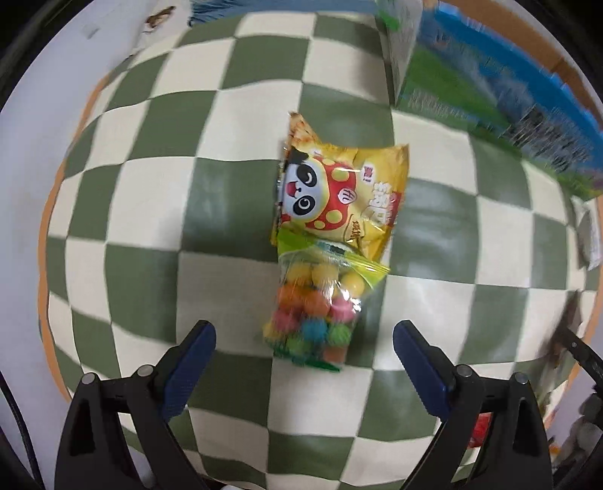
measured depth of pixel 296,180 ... 12.8 cm
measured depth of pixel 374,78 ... 13.9 cm
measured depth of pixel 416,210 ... 14.1 cm
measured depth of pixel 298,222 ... 13.3 cm
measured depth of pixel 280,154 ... 14.3 cm
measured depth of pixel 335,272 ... 13.2 cm
